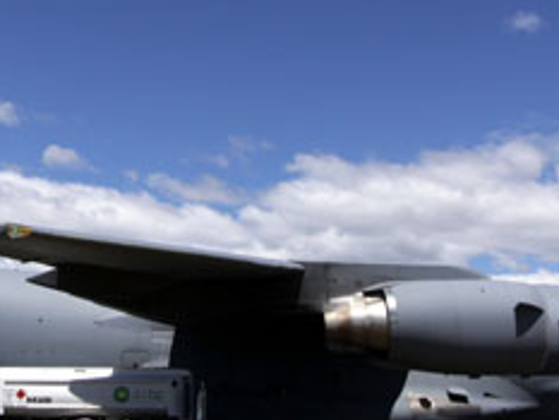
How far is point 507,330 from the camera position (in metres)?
15.7

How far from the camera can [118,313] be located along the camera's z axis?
19087 millimetres

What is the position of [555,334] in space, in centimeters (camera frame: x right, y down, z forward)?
(436, 204, 1601)

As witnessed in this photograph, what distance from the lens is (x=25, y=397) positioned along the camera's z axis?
17.5m

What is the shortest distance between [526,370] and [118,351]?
25.2 feet

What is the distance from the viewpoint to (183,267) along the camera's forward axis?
15407mm

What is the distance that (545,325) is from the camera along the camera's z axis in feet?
52.1

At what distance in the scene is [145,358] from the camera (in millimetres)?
18638

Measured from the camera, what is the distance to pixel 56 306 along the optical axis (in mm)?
19171

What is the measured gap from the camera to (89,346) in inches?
737

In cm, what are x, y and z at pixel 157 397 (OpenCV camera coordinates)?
(-227, 349, 1729)

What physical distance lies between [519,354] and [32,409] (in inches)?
347

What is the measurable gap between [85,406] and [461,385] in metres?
7.29

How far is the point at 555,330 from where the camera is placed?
52.5ft

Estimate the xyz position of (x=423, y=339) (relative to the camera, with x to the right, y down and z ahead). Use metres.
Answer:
(2.23, 2.07, 15.40)
